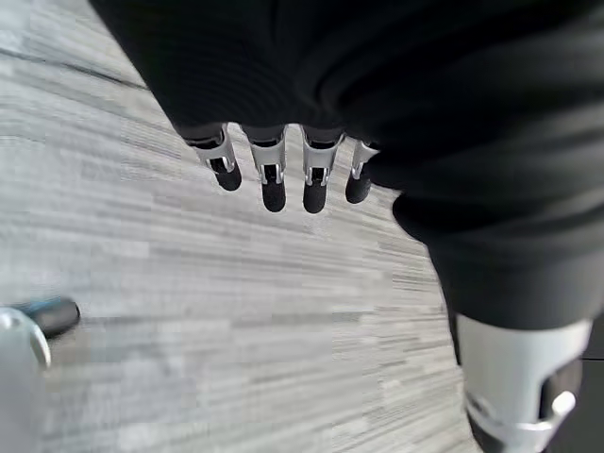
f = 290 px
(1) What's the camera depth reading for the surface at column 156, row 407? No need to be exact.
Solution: 57cm.
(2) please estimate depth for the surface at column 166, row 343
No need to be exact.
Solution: 59cm.
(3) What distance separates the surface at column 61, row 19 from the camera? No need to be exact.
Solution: 53cm.
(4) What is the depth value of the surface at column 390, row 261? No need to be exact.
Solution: 110cm.
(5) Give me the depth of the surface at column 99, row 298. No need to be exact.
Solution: 53cm.
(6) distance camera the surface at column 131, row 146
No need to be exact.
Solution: 59cm.
